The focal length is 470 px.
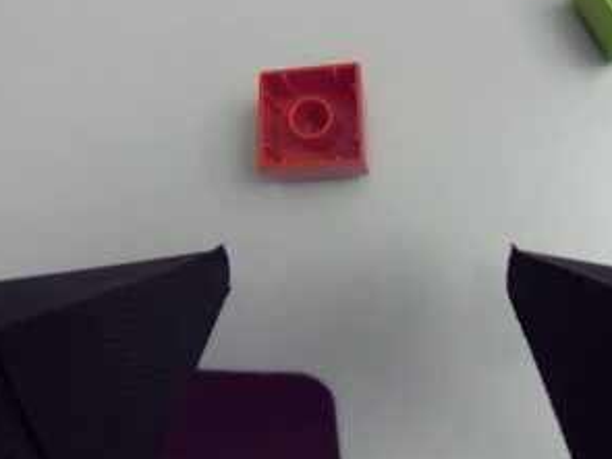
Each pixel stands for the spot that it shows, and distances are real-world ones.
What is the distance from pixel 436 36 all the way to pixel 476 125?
0.036m

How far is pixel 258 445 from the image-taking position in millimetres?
153

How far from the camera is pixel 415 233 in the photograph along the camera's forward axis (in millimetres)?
149

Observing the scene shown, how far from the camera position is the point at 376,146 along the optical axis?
153mm

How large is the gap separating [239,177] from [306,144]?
29 millimetres

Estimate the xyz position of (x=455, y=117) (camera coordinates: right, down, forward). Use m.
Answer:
(0.050, -0.037, 0.148)

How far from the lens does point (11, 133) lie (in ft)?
0.624

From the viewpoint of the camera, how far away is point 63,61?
0.187 m

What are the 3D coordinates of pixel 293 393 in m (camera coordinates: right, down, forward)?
(-0.005, 0.055, 0.152)

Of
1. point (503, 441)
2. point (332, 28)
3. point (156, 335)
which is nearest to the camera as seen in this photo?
point (156, 335)

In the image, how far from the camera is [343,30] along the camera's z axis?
0.159 meters

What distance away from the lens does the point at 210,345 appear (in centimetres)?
16.1

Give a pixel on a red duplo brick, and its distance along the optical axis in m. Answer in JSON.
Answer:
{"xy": [314, 119], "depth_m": 0.151}

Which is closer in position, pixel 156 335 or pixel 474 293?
pixel 156 335

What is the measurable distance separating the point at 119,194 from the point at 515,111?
149 millimetres

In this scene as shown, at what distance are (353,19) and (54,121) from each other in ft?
0.446

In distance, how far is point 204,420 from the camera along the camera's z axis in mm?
157
